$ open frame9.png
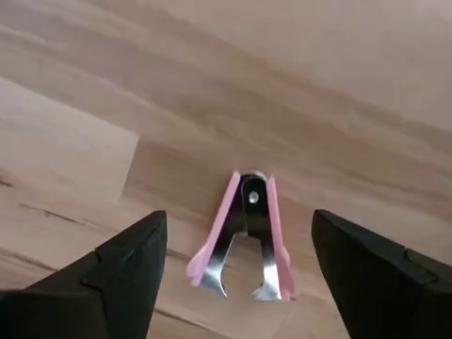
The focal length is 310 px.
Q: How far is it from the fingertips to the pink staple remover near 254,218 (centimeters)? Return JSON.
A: {"value_cm": 3.1}
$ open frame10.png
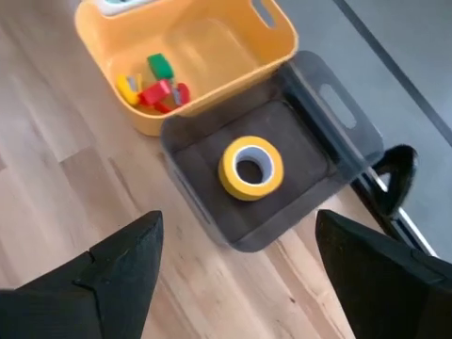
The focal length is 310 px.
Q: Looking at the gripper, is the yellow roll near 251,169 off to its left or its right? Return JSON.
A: {"value": "right"}
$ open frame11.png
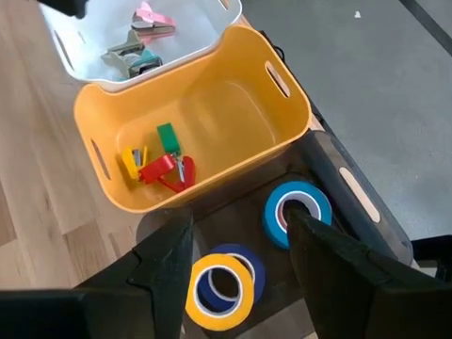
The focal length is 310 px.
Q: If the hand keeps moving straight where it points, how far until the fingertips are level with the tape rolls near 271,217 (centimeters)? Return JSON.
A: {"value_cm": 14.8}
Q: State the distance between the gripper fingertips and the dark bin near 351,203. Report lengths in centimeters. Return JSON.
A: {"value_cm": 21.8}
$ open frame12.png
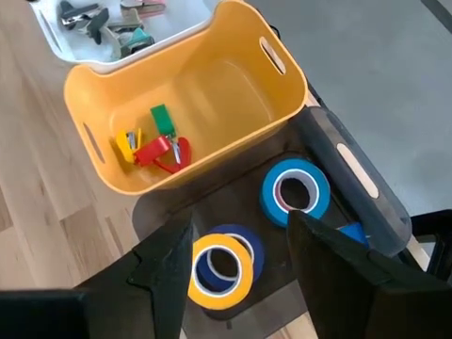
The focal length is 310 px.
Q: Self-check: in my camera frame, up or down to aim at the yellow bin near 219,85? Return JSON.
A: {"value": "up"}
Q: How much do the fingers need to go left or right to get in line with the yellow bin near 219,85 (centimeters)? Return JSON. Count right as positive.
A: {"right_cm": -0.6}
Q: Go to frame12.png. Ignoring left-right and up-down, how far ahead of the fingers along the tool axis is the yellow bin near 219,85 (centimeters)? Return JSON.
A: {"value_cm": 27.8}
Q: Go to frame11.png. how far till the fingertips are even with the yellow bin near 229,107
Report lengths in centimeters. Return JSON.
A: {"value_cm": 27.7}
